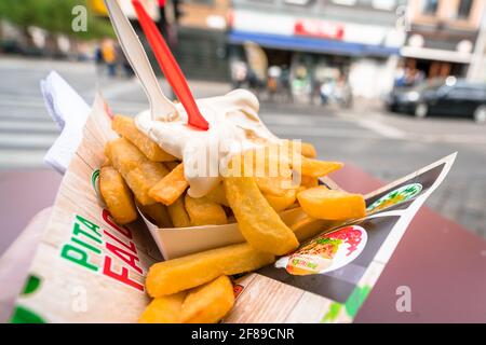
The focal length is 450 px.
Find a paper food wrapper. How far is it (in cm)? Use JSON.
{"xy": [267, 294], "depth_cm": 22.8}
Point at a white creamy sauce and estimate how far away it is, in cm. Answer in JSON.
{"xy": [212, 141], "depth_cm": 24.9}
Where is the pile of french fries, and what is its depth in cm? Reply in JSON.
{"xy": [218, 206], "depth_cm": 26.2}
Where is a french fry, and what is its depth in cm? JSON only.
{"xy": [203, 268], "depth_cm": 23.6}
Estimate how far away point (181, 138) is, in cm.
25.3
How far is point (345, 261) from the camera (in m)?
0.231
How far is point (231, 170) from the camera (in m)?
0.245
